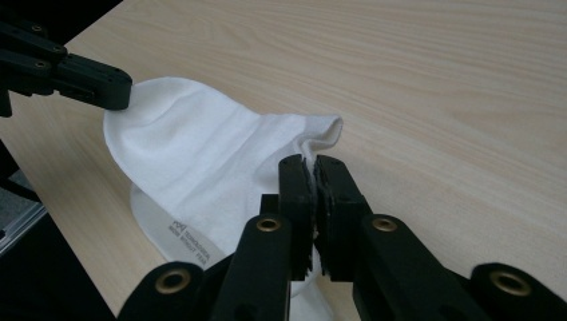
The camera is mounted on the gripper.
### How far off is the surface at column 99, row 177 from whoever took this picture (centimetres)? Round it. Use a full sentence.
In camera coordinates, the surface at column 99, row 177 has a depth of 26 centimetres.

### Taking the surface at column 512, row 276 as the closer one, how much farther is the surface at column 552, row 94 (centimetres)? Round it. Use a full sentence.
The front-to-back separation from the surface at column 512, row 276 back to the surface at column 552, row 94 is 14 centimetres.

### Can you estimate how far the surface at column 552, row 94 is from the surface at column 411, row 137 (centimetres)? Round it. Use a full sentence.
Measured point to point, the surface at column 411, row 137 and the surface at column 552, row 94 are 10 centimetres apart.

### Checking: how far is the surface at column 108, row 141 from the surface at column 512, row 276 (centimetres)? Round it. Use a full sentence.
distance from the surface at column 108, row 141 to the surface at column 512, row 276 is roughly 21 centimetres

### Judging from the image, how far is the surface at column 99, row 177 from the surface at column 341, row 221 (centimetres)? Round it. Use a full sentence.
The distance from the surface at column 99, row 177 to the surface at column 341, row 221 is 26 centimetres.

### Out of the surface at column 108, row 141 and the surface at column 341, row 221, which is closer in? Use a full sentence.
Between the surface at column 108, row 141 and the surface at column 341, row 221, the one closer to the camera is the surface at column 341, row 221.

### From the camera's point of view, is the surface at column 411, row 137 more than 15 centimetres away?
yes

